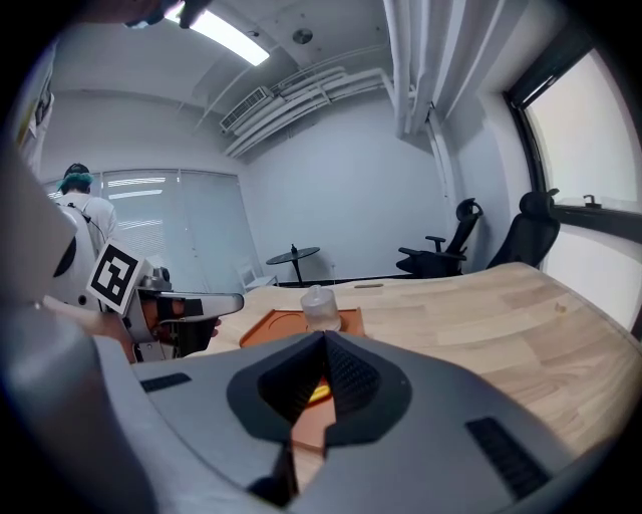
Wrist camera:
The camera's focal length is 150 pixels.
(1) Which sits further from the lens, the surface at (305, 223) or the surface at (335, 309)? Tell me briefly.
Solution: It would be the surface at (305, 223).
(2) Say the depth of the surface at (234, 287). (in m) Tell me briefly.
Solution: Estimated at 2.26 meters.
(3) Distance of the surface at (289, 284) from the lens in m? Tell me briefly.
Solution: Close to 2.83 meters.
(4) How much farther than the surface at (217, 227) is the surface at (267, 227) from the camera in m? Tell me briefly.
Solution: The surface at (267, 227) is 0.55 meters farther back.
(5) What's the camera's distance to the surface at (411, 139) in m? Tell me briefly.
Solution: Estimated at 1.52 meters.
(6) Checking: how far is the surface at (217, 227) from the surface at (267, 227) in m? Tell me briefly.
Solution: ~0.86 meters
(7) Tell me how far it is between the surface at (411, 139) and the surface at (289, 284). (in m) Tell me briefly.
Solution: approx 3.05 meters
